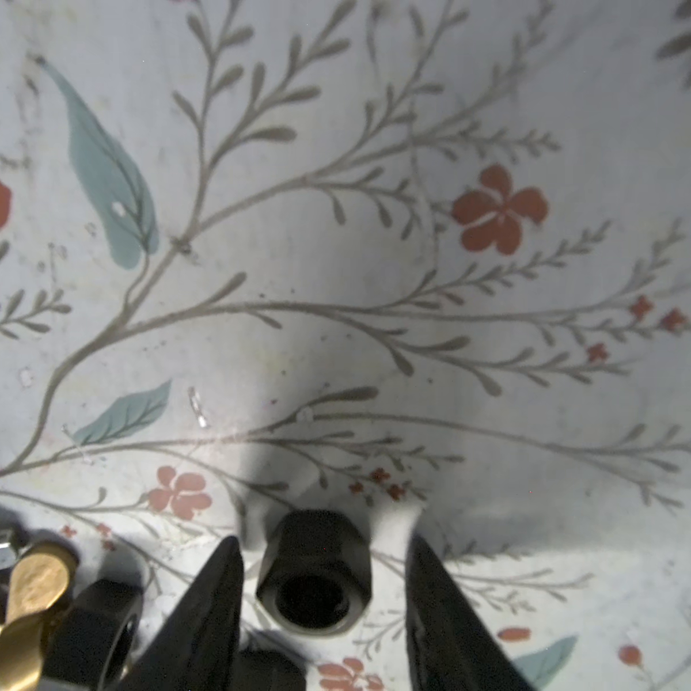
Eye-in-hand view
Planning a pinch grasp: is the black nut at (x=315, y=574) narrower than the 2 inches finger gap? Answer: Yep
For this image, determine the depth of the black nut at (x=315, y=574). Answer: 3.2 inches
